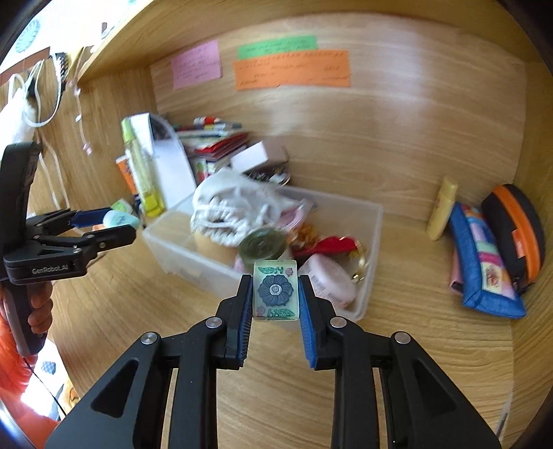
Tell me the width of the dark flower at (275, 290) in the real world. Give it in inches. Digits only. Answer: 0.7
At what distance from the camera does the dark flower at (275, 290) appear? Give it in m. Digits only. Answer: 0.114
